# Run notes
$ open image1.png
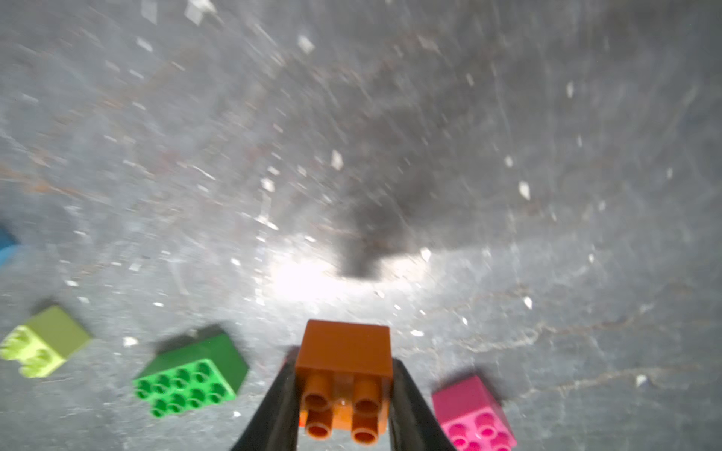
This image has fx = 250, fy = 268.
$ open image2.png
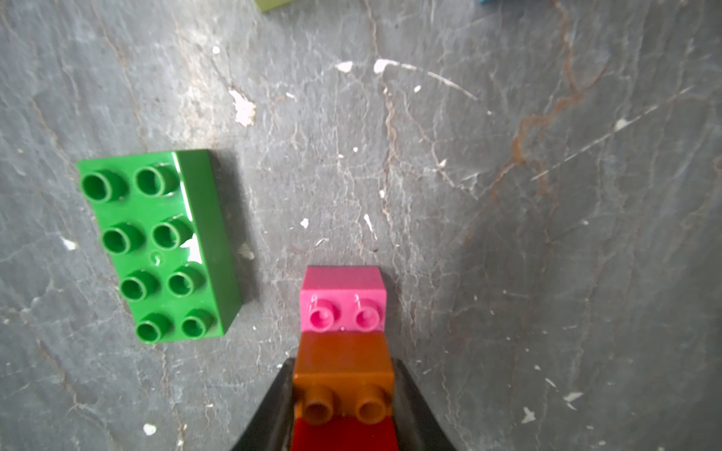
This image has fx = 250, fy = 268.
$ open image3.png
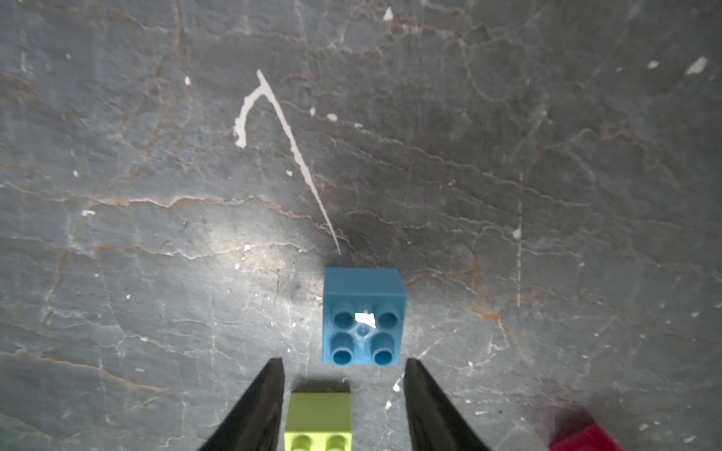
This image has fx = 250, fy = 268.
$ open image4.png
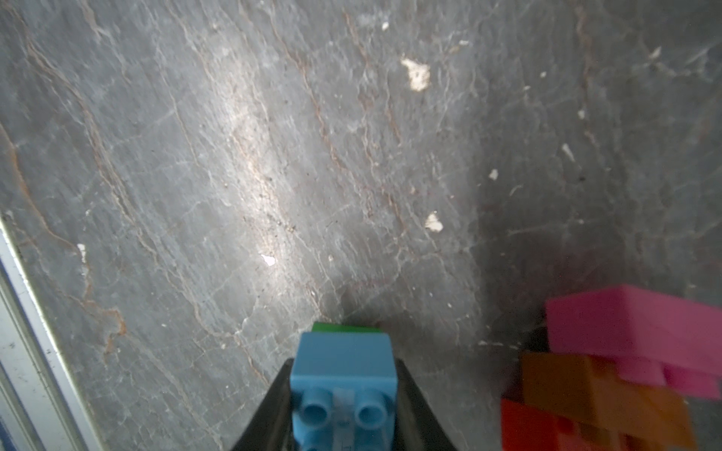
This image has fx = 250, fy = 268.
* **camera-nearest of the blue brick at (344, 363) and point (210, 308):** blue brick at (344, 363)
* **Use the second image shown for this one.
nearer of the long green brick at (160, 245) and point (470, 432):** long green brick at (160, 245)
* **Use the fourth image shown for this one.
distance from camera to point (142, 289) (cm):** 12
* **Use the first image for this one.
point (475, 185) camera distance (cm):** 12
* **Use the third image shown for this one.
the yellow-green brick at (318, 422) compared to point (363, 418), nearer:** yellow-green brick at (318, 422)
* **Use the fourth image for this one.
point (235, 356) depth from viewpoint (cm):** 13
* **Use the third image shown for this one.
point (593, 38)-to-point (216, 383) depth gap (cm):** 4
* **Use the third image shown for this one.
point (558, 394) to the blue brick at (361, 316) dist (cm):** 13
